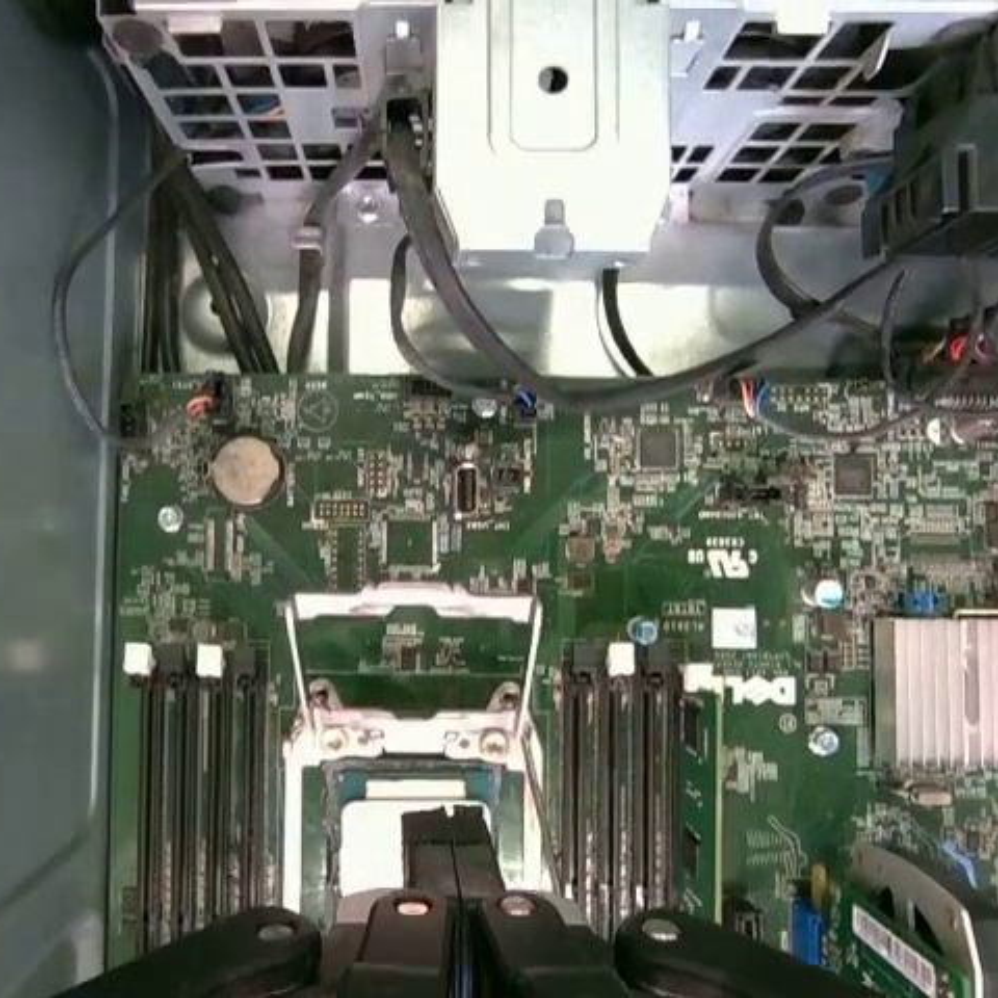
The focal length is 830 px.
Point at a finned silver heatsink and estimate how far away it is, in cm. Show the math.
Position in the image: (965, 680)
Opposite edges: (962, 618), (962, 768)
Span in pixels = 768 − 618 = 150 px
True span ≈ 4.3 cm
Depth = focal length × true span / span in pixels = 830 × 4.3 / 150 = 23.8 cm
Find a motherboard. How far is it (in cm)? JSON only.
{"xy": [728, 666], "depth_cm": 24.3}
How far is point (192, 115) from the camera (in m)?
0.219
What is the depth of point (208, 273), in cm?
25.8
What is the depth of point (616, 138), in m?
0.168
